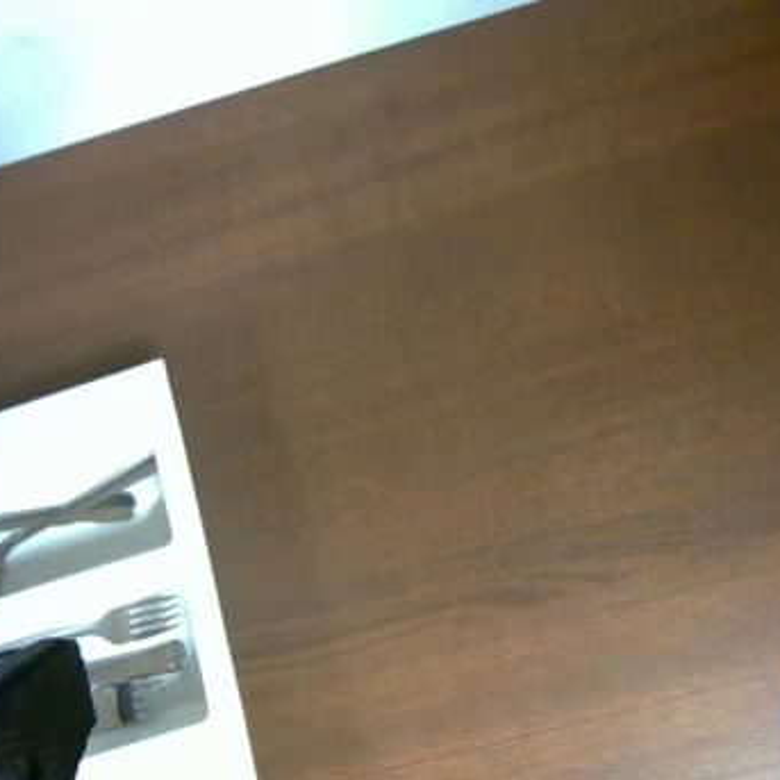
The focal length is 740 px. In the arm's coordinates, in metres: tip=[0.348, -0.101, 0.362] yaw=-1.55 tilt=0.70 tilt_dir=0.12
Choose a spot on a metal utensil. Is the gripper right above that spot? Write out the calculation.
Metal utensil: at (144, 617)
Going straight down, the gripper lands at: (483, 622)
Offset right in the image ≈ -0.215 m
Offset up in the image ≈ 0.000 m
Image right, in the arm's axes = (cos(yaw), sin(yaw)) = (cos(-1.55), sin(-1.55)) = (0.021, -1.000)
Image up, in the arm's axes = (-sin(yaw), cos(yaw)) = (1.000, 0.021)
Move = offset right · image right + offset up · image up = -0.215 · (0.021, -1.000) + 0.000 · (1.000, 0.021) = (-0.005, 0.215) m
Target = tip + move = (0.348, -0.101) + (-0.005, 0.215) = (0.343, 0.114) m
Distance to move = √((-0.005)² + 0.215²) = 0.215 m
Lined up (within 0.02 m)? 0.215 ≥ 0.02, so no
